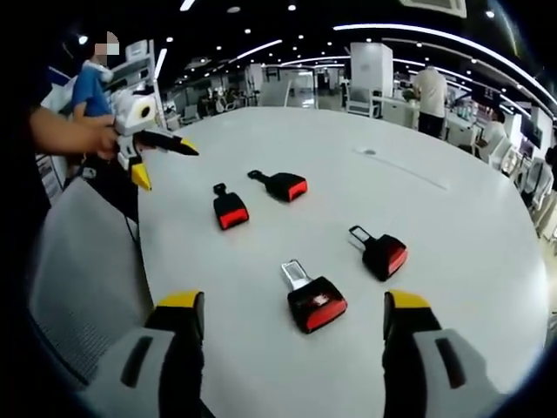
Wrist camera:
Q1. I need to know if the spot at 423,149 is closer than 10 inches to the camera.
A1. no

Q2. I need to know if the spot at 325,234 is closer than 7 inches to the camera.
A2. no

Q3. I need to know if the spot at 297,87 is closer than 90 inches to the camera.
A3. no

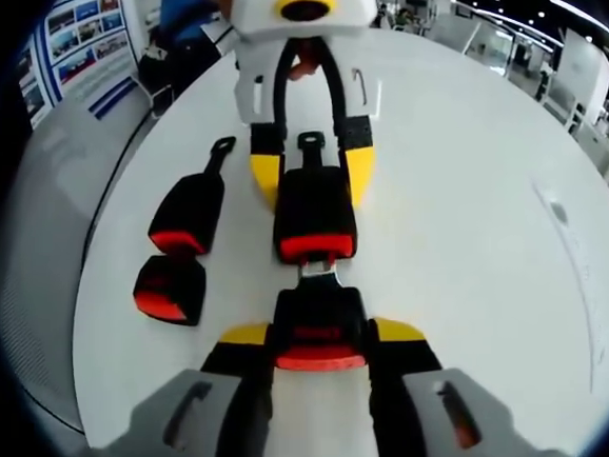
Q4. I need to know if the spot at 353,218 is closer than 7.3 inches to the camera.
A4. yes

Q5. I need to know if the spot at 351,213 is closer than 9.2 inches to the camera.
A5. yes

Q6. I need to know if the spot at 167,333 is closer than 10 inches to the camera.
A6. yes

